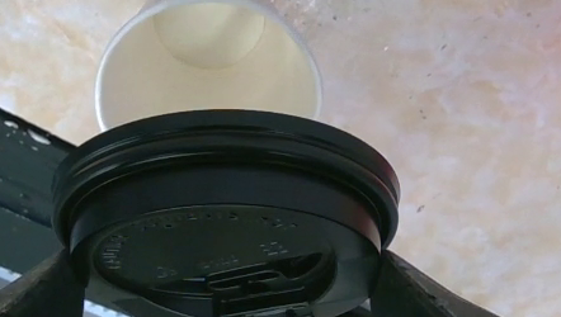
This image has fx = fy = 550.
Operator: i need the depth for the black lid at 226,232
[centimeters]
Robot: 11.7 cm
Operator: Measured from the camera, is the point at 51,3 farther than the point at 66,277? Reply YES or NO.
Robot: YES
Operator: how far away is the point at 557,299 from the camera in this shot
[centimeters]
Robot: 47.4 cm
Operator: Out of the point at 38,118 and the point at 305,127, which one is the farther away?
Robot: the point at 38,118
